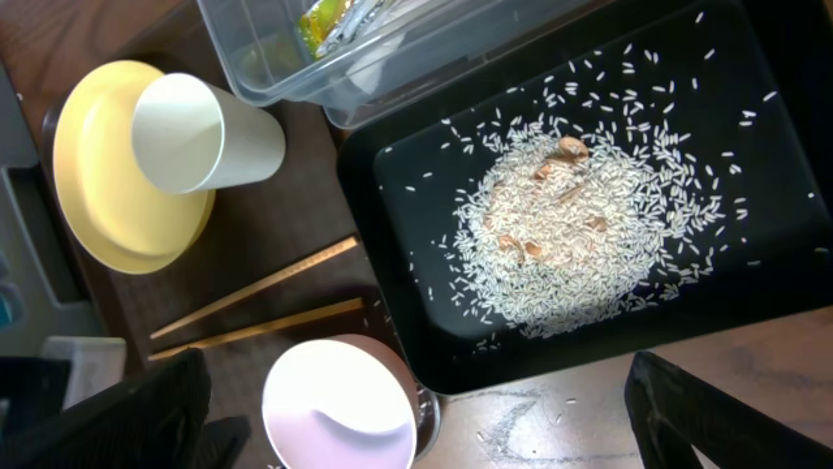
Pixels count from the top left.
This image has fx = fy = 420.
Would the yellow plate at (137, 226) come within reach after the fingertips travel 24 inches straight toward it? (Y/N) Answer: Y
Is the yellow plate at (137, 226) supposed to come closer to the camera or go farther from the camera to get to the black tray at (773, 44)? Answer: closer
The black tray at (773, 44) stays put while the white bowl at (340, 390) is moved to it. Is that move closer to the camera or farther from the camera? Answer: closer
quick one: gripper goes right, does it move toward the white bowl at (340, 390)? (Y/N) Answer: N
